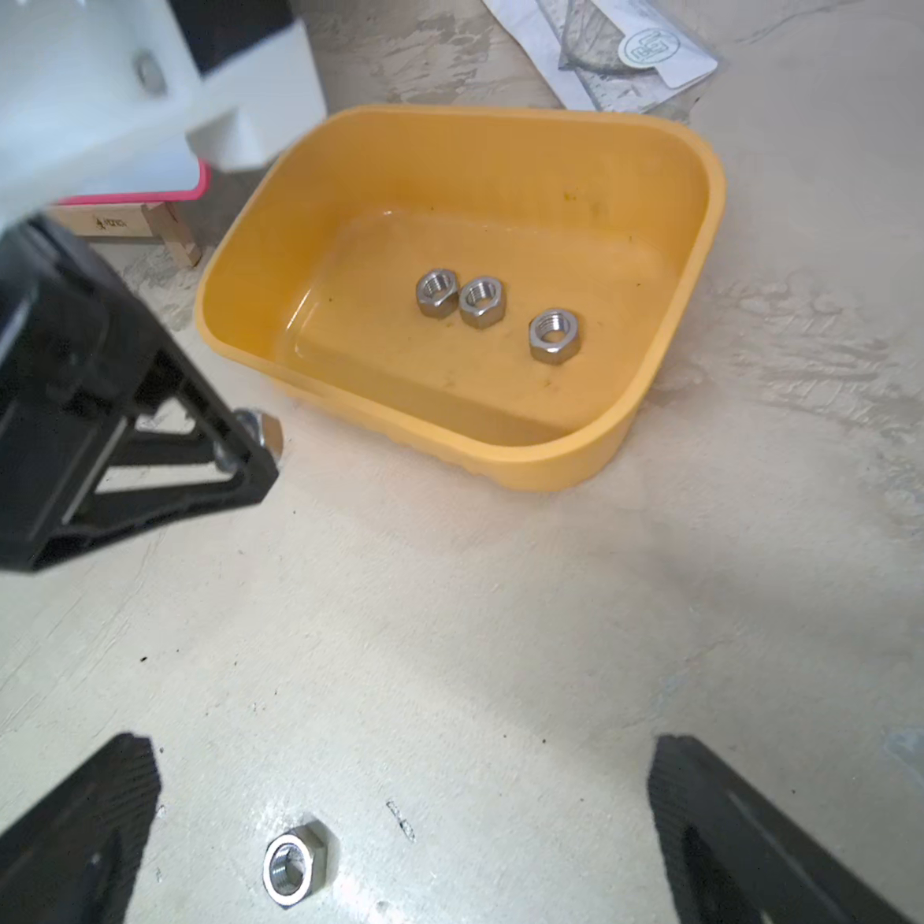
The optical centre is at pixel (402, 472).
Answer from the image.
Determine the vector, in centimeters, from the camera's origin to the nut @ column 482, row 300, with components along x right, y down, z forward. -> (4.6, -9.0, 30.7)
